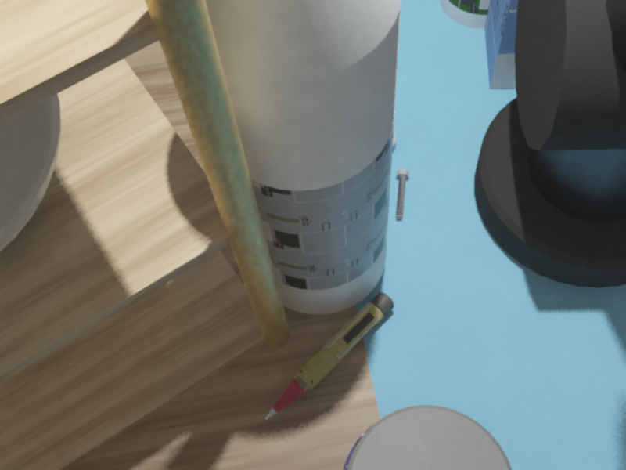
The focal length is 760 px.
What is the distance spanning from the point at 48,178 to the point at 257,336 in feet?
0.625

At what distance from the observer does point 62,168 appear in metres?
0.371

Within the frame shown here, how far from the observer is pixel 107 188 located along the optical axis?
36.4cm

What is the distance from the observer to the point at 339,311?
48.3cm

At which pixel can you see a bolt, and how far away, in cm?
(401, 192), 51.6 cm

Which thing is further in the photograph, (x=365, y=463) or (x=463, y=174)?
(x=463, y=174)

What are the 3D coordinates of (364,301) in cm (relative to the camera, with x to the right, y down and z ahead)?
(3.3, 4.2, 48.8)

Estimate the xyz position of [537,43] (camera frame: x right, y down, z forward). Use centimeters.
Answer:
(11.3, -9.6, 38.1)

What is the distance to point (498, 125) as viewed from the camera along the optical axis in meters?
0.501

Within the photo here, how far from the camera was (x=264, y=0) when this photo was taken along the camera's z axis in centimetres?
26.1

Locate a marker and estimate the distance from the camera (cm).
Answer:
(334, 350), 45.8 cm

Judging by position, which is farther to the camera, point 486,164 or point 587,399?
point 486,164

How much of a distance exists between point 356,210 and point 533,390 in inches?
6.74

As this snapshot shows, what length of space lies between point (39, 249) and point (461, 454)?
0.697 ft

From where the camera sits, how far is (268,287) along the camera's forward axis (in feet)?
1.296

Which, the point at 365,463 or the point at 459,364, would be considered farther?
the point at 459,364

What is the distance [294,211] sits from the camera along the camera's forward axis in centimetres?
36.3

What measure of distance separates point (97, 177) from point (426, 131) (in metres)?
0.261

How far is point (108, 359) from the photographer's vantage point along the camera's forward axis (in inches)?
18.54
